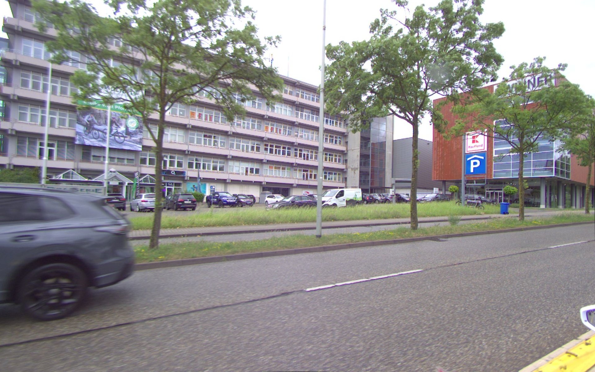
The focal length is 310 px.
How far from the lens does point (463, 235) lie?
12.0 m

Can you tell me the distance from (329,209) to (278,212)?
4.49 metres

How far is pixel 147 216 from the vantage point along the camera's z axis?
4.54 metres

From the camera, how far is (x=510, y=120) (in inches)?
655

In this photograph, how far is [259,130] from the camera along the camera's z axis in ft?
197

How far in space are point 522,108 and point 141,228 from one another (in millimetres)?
18346

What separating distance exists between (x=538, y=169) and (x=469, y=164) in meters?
19.7

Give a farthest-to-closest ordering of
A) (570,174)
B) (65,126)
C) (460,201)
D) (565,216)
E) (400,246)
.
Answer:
(570,174) > (65,126) > (460,201) > (565,216) > (400,246)

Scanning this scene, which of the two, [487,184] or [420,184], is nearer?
[487,184]

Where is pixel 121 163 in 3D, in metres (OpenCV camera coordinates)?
(-27.41, -3.72, 47.03)

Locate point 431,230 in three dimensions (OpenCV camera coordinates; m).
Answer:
(5.34, 1.65, 12.34)

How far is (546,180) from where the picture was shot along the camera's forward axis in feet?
149

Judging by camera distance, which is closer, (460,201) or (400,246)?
(400,246)

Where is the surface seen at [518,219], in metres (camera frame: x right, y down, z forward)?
(12.24, 1.64, 17.06)

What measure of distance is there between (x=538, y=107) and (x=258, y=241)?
18263 millimetres

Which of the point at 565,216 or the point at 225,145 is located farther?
the point at 225,145

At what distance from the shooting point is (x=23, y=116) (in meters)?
40.5

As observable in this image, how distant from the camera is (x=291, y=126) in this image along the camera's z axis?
217ft

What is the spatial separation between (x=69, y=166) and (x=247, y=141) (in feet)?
99.9

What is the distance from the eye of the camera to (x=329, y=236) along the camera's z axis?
33.9ft

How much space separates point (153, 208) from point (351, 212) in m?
17.2

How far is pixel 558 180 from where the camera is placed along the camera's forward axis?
52631 mm

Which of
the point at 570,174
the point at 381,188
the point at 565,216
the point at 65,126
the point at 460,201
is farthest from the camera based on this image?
the point at 381,188
